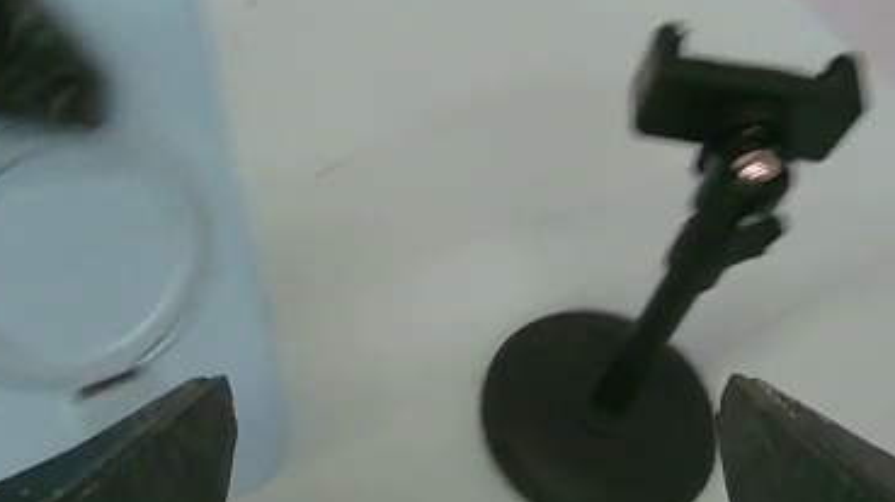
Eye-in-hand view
Which way should the end effector shift to line up with the black clamp stand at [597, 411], left or right?
right
Along the approach axis only, how far from the fingertips to the black clamp stand? Use m.
0.146 meters
